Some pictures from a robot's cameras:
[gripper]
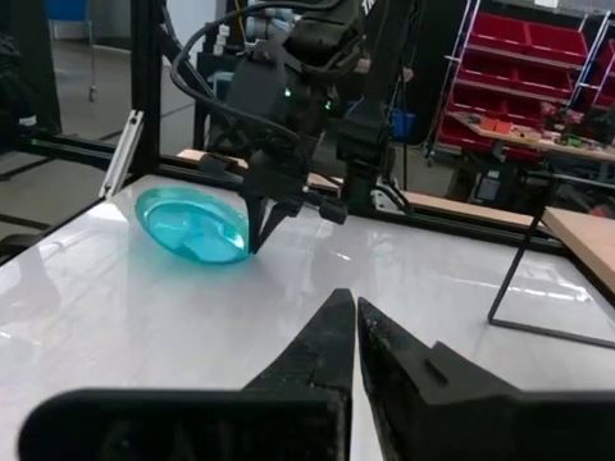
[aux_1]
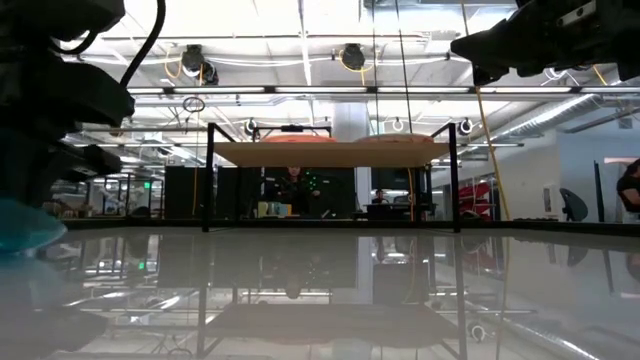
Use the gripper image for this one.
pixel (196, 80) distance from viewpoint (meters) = 0.61
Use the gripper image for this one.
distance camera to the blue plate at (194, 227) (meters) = 0.50
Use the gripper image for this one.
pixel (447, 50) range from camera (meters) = 3.69
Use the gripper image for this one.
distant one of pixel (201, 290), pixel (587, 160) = pixel (587, 160)
